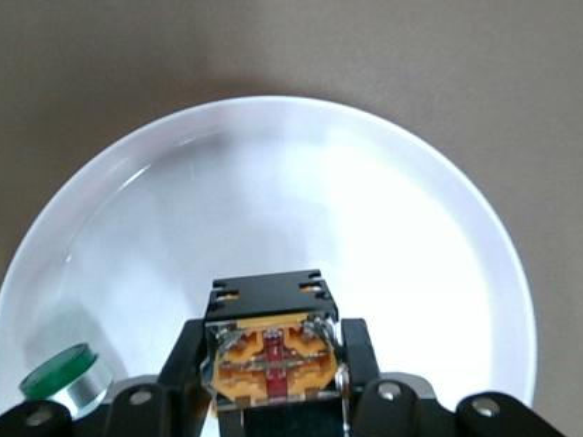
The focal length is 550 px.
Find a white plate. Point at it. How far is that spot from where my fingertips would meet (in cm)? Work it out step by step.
Where the fingertips would meet: at (275, 347), depth ≈ 16.4 cm
White plate: at (249, 185), depth ≈ 18.9 cm
Ahead = object depth - fingertip depth = 18.9 - 16.4 = 2.5 cm
Right of the fingertips ≈ -1.1 cm
Down from the fingertips ≈ -4.7 cm
Distance = √(ahead² + right² + down²) = √(2.5² + (-1.1)² + (-4.7)²) = 5.4 cm
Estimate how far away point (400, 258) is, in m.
0.197
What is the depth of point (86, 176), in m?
0.175
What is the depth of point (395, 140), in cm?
18.8
